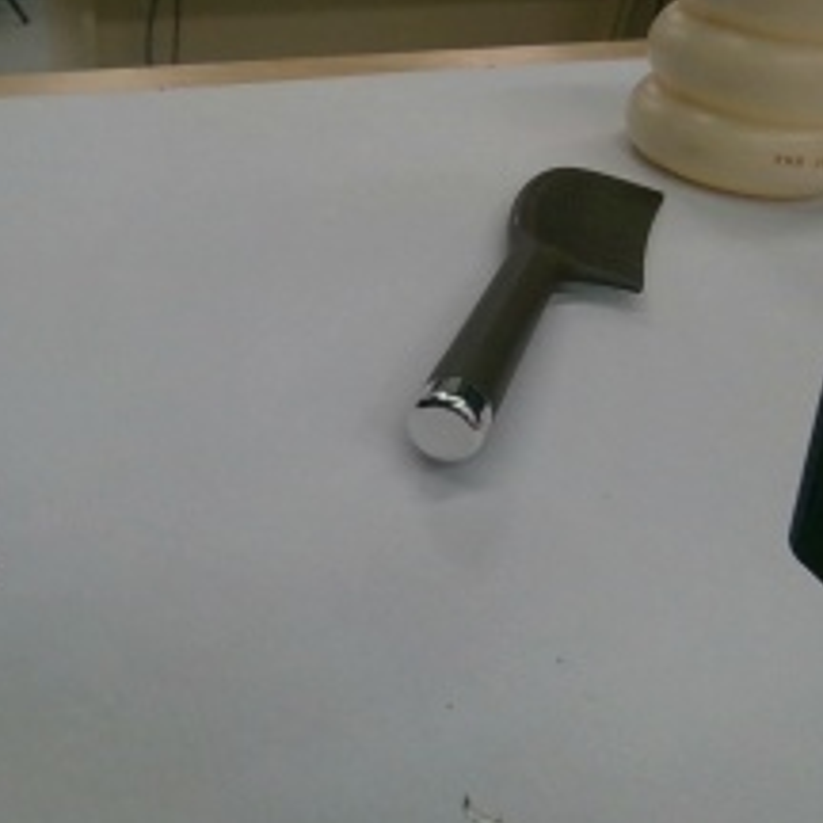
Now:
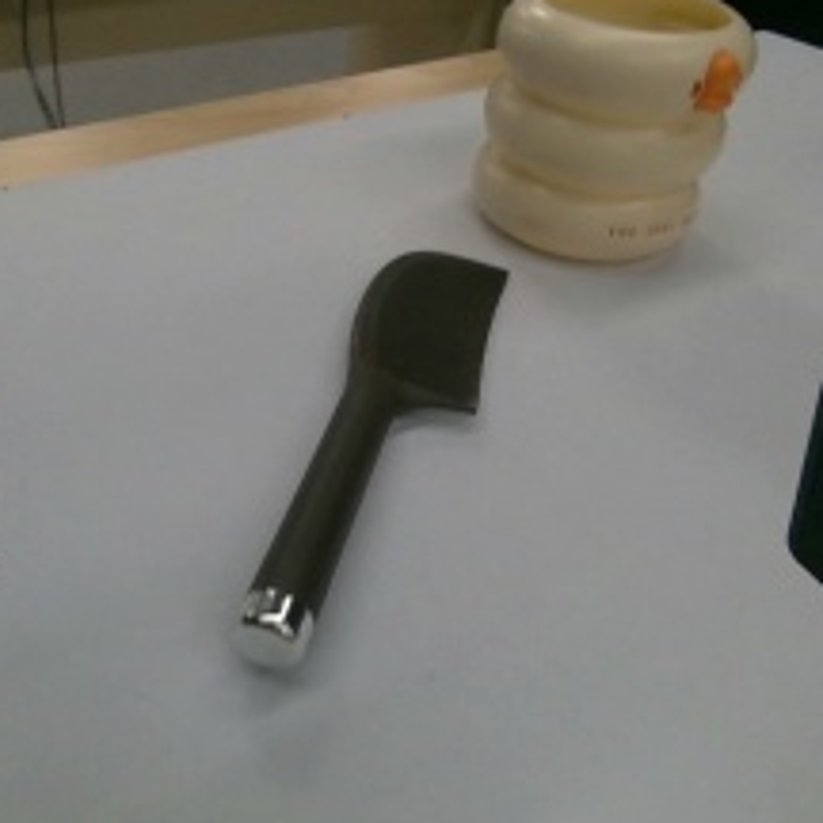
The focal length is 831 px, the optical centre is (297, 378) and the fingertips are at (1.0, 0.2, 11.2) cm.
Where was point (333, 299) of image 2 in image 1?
[484, 198]
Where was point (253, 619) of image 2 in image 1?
[433, 400]
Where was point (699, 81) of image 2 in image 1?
out of view
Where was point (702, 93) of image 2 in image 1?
out of view
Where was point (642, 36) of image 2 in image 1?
out of view
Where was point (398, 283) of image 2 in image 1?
[555, 183]
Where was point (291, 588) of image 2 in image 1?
[474, 380]
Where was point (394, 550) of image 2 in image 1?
[561, 393]
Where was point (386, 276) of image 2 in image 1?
[541, 180]
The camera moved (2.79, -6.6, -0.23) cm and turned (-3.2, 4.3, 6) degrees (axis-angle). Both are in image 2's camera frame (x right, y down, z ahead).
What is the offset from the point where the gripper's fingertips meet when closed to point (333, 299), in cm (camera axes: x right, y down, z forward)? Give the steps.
Same point in image 1: (484, 198)
Lens distortion: small
Corrected for the turn = (484, 198) rotated by (3.2, -4.3, -6) degrees = (400, 136)
Shift in y = 136 - 299 = -163 px
Pixels from centre = 136 - 378 = -242 px
Depth = (focal length * move down - pixels from centre * move ahead) / shift = (831 * (-6.6) - (-242) * (-0.23)) / (-163) = (-5484.6 - 55.66) / (-163) = -5540.26 / (-163) = 34.0 cm
Right of the camera = (x - centre x) * depth / focal length = (333 - 297) * 34.0 / 831 = 1.5 cm
Down from the camera = (y - centre y) * depth / focal length = (299 - 378) * 34.0 / 831 = -3.2 cm
From the fingertips = (right, down, depth) - fingertips = (1.5, -3.2, 34.0) - (1.0, 0.2, 11.2) = (0.5, -3.4, 22.8) cm
Is that point where the fingertips would close? no
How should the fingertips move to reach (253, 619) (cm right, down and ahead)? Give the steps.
Same point in image 1: (433, 400)
Lens distortion: small
Corrected for the turn = (433, 400) rotated by (3.2, -4.3, -6) degrees = (369, 343)
Shift in y = 343 - 619 = -276 px
Pixels from centre = 343 - 378 = -35 px
Depth = (focal length * move down - pixels from centre * move ahead) / shift = (831 * (-6.6) - (-35) * (-0.23)) / (-276) = (-5484.6 - 8.05) / (-276) = -5492.65 / (-276) = 19.9 cm
Right of the camera = (x - centre x) * depth / focal length = (253 - 297) * 19.9 / 831 = -1.1 cm
Down from the camera = (y - centre y) * depth / focal length = (619 - 378) * 19.9 / 831 = 5.8 cm
From the fingertips = (right, down, depth) - fingertips = (-1.1, 5.8, 19.9) - (1.0, 0.2, 11.2) = (-2.1, 5.6, 8.7) cm
Is that point where the fingertips would close? no
